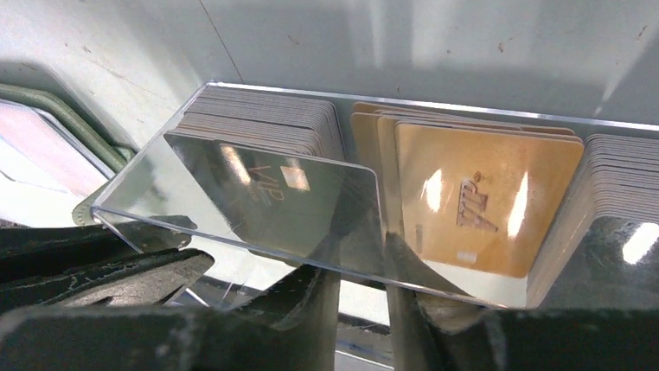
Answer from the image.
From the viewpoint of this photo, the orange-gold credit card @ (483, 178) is 12 centimetres away.
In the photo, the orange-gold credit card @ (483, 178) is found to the right of the gripper.
